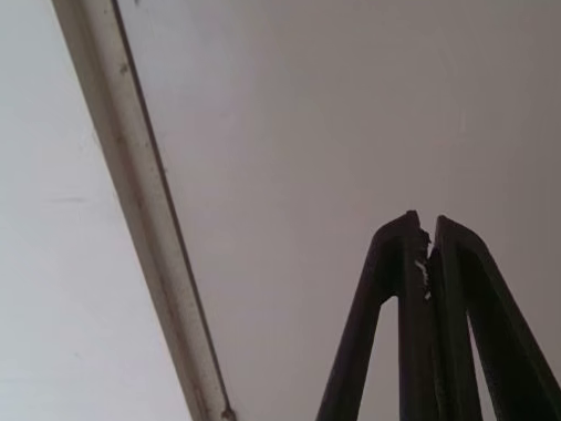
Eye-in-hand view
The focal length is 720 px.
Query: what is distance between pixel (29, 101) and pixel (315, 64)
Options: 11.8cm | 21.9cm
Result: 21.9cm
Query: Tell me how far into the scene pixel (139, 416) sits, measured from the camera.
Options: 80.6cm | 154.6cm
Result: 80.6cm
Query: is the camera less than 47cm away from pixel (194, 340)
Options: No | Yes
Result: No
